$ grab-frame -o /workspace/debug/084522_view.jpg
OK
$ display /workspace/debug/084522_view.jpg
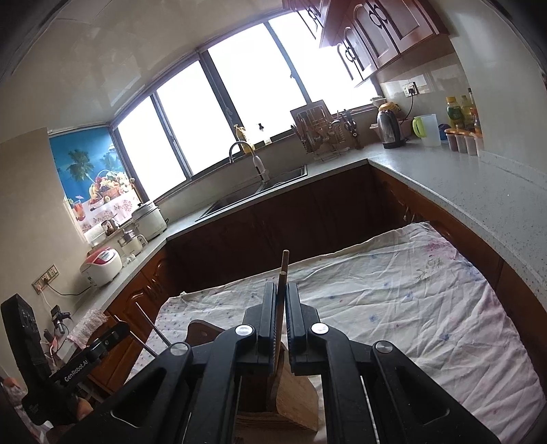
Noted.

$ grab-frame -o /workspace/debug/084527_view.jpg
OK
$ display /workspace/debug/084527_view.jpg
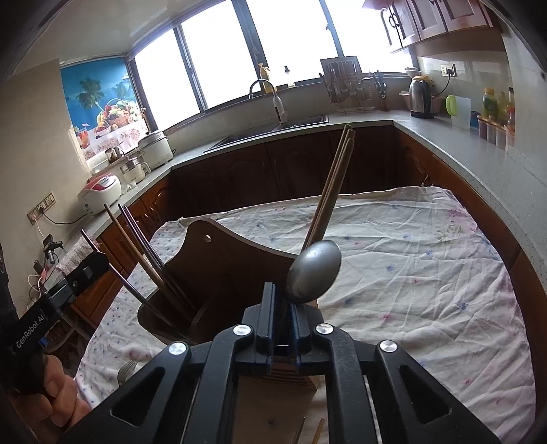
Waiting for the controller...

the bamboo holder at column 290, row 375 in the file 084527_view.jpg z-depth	15 centimetres
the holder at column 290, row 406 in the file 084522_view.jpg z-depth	14 centimetres
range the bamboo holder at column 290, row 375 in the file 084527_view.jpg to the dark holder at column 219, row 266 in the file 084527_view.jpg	11 centimetres
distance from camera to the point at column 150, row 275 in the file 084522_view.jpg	115 centimetres
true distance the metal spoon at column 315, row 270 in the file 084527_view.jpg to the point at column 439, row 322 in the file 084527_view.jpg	22 centimetres
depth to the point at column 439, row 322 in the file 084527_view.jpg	19 centimetres
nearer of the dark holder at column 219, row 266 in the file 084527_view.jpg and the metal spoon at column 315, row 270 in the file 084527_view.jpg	the metal spoon
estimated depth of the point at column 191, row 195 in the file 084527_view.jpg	140 centimetres
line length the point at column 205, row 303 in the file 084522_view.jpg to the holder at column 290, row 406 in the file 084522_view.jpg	44 centimetres
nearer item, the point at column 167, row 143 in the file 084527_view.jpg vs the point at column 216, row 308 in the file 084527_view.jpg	the point at column 216, row 308 in the file 084527_view.jpg
